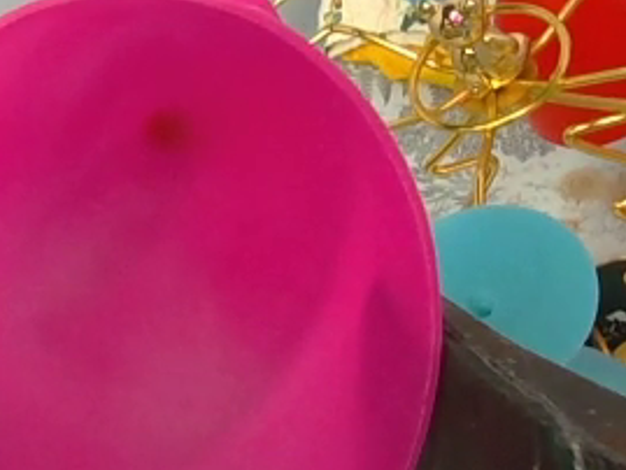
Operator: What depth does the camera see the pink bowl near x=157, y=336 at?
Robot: 14.5 centimetres
